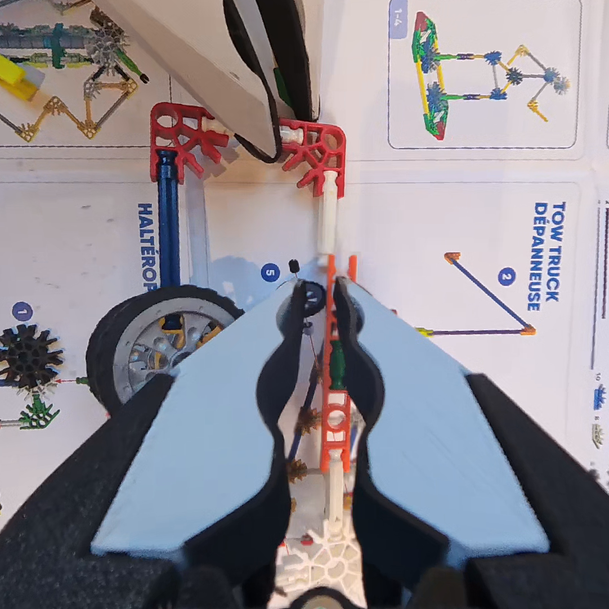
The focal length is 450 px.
the spot at 25,90 camera range: 15.9 cm.
less depth (the spot at 259,540 vs the spot at 606,218): The spot at 259,540.
the spot at 136,236 range from camera: 16.6 cm.
the spot at 25,90 to the spot at 541,10 straight line: 17.7 cm.
sensor-to-spot at 268,159 distance: 15.6 cm.
the spot at 162,232–the spot at 606,218 distance: 15.9 cm.
the spot at 541,10 depth from viewpoint: 16.0 cm.
